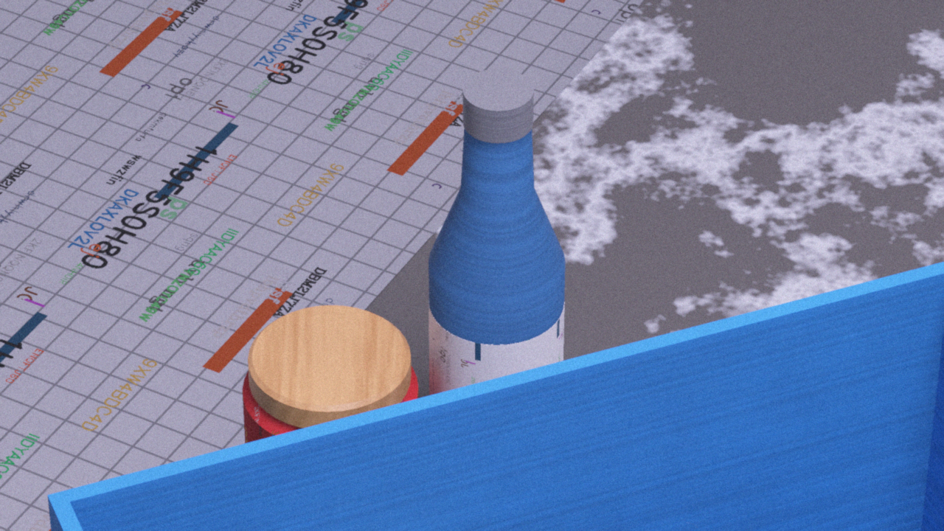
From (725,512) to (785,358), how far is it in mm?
80

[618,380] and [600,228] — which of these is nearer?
[618,380]

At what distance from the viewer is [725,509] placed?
1460mm

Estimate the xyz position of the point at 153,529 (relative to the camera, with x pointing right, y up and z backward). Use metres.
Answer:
(-0.120, -0.100, -1.345)

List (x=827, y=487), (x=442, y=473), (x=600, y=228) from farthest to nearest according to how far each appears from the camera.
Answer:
(x=600, y=228) → (x=827, y=487) → (x=442, y=473)

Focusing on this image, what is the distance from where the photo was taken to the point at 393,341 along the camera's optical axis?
158.5 cm

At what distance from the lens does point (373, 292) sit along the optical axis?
305.5 cm

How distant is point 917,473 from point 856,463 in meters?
0.033

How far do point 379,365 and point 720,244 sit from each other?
27.9cm

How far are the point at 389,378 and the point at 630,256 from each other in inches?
9.94

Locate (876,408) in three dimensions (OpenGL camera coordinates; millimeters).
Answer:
(166, -59, -1458)

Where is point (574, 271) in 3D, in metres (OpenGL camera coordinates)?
(0.051, -0.003, -1.774)

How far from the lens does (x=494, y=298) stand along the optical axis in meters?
1.537

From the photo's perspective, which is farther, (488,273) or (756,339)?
(488,273)

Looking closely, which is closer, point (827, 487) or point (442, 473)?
point (442, 473)

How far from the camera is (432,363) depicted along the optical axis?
1.585 metres

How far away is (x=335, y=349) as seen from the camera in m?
1.581

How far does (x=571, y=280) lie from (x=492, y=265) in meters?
0.240

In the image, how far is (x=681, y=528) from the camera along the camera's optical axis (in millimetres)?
1457

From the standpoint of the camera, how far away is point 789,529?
1483mm

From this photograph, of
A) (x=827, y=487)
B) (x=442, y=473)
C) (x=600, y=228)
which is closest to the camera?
(x=442, y=473)

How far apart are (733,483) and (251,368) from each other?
241mm

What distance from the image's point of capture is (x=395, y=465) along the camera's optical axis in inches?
54.06
